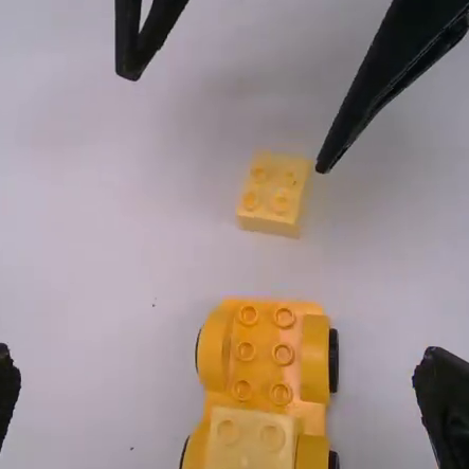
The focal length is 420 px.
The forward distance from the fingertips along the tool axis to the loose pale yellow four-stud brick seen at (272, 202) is 123 mm.
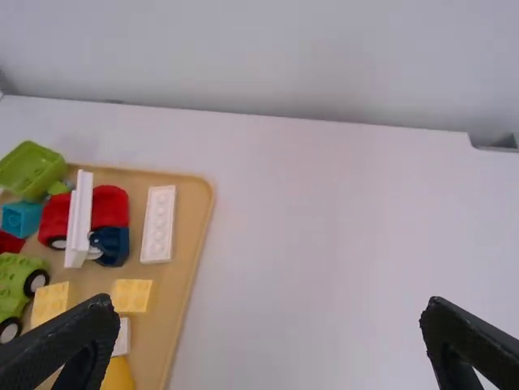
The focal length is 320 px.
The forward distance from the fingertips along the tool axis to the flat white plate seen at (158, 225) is 239 mm.
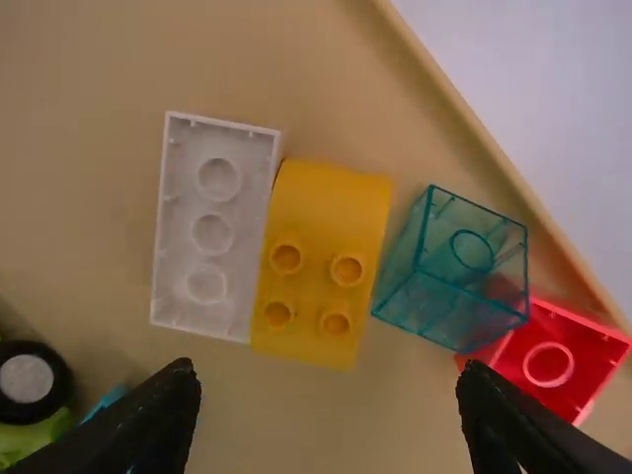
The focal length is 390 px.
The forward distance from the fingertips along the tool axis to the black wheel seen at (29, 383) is 23 mm.
